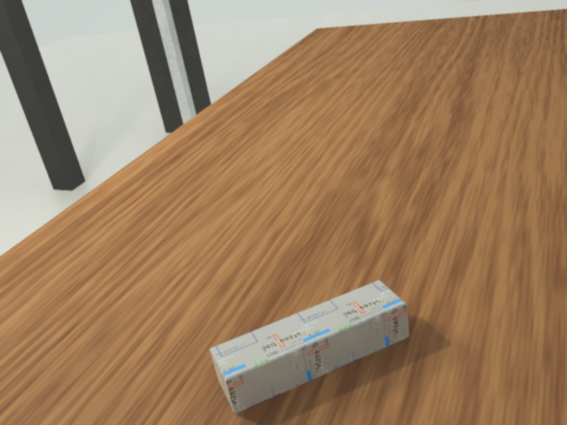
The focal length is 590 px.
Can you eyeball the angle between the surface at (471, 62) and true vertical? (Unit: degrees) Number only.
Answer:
90
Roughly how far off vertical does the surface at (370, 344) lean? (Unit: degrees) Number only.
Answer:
0
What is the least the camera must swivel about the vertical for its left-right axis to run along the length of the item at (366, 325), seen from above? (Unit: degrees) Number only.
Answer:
23
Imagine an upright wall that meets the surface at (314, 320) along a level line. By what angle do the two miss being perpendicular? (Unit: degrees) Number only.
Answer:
0
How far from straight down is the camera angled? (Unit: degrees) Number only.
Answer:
62
